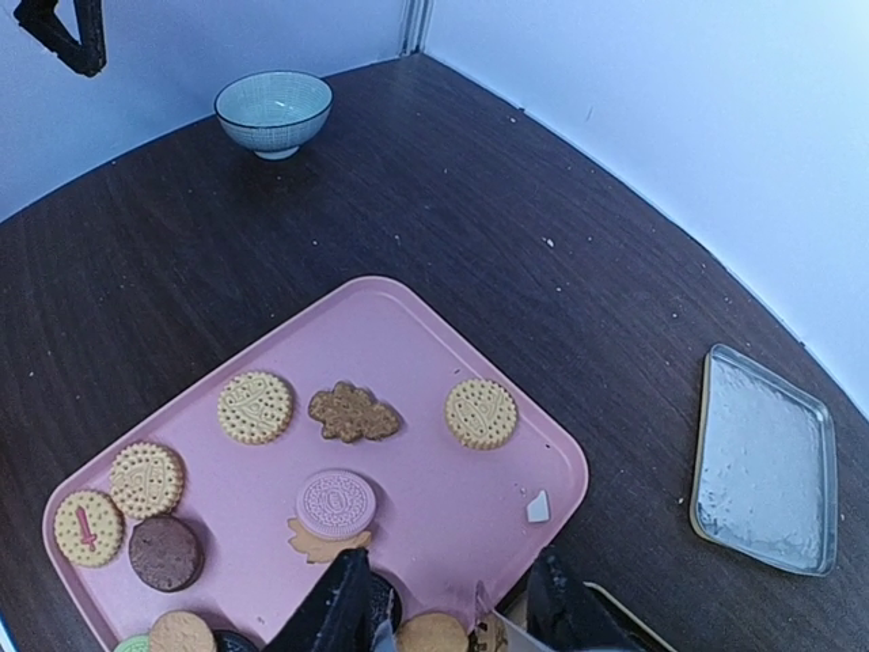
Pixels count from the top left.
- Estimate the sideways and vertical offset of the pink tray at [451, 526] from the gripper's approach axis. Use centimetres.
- right 0.4 cm and down 12.6 cm
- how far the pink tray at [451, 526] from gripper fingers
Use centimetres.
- 17.7 cm
